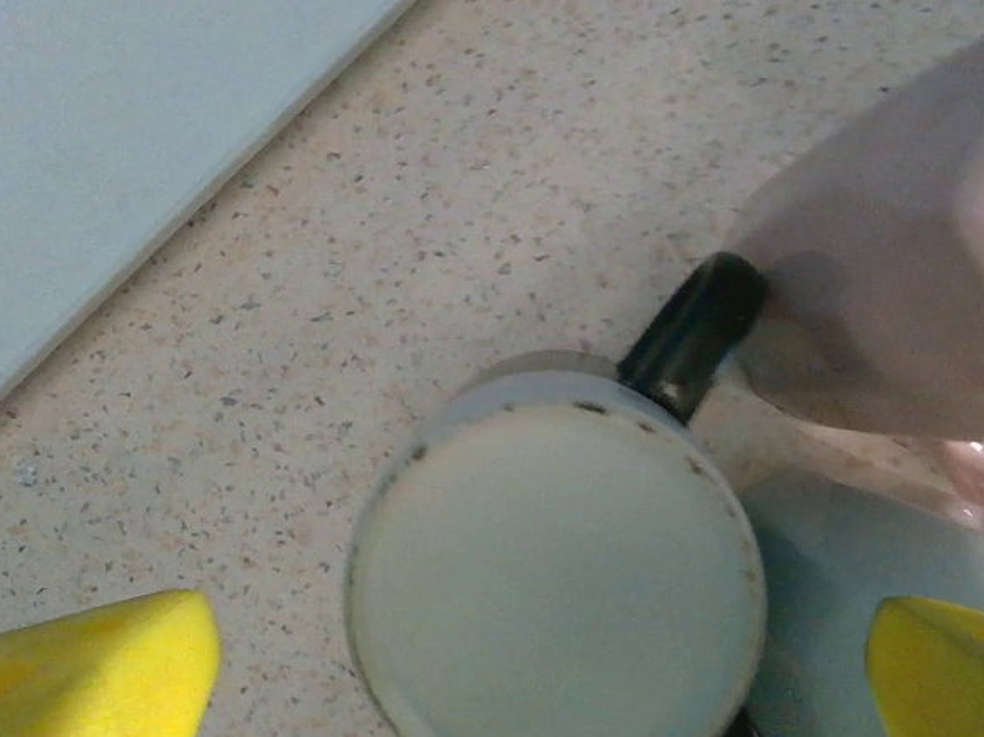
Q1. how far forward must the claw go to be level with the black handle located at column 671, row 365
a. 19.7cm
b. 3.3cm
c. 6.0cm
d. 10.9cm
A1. c

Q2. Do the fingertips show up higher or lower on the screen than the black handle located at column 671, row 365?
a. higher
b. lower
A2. b

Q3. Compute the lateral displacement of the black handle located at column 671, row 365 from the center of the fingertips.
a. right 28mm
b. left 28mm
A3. a

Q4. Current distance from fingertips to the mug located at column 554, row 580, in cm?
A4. 1.2cm.

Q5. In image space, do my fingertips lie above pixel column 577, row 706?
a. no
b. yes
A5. b

